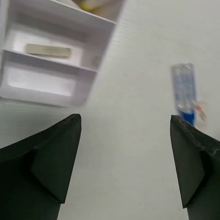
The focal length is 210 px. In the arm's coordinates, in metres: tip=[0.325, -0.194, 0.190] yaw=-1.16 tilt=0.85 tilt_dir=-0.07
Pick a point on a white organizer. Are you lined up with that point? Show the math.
White organizer: at (105, 37)
Going straight down, the gripper lands at: (84, 97)
Error right in the image ≈ 0.019 m
Error up in the image ≈ 0.068 m
Image right, in the arm's axes = (cos(yaw), sin(yaw)) = (cos(-1.16), sin(-1.16)) = (0.399, -0.917)
Image up, in the arm's axes = (-sin(yaw), cos(yaw)) = (0.917, 0.399)
Move = error right × image right + error up × image up = 0.019 × (0.399, -0.917) + 0.068 × (0.917, 0.399) = (0.070, 0.010) m
New position = tip + move = (0.325, -0.194) + (0.070, 0.010) = (0.395, -0.184) m
Length of the move = √(0.070² + 0.010²) = 0.071 m
Lined up (within 0.02 m)? 0.071 ≥ 0.02, so no
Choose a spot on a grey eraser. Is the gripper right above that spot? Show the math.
Grey eraser: at (48, 50)
Going straight down, the gripper lands at: (84, 97)
Error right in the image ≈ -0.033 m
Error up in the image ≈ 0.058 m
Image right, in the arm's axes = (cos(yaw), sin(yaw)) = (cos(-1.16), sin(-1.16)) = (0.399, -0.917)
Image up, in the arm's axes = (-sin(yaw), cos(yaw)) = (0.917, 0.399)
Move = error right × image right + error up × image up = -0.033 × (0.399, -0.917) + 0.058 × (0.917, 0.399) = (0.040, 0.053) m
New position = tip + move = (0.325, -0.194) + (0.040, 0.053) = (0.365, -0.141) m
Length of the move = √(0.040² + 0.053²) = 0.066 m
Lined up (within 0.02 m)? 0.066 ≥ 0.02, so no
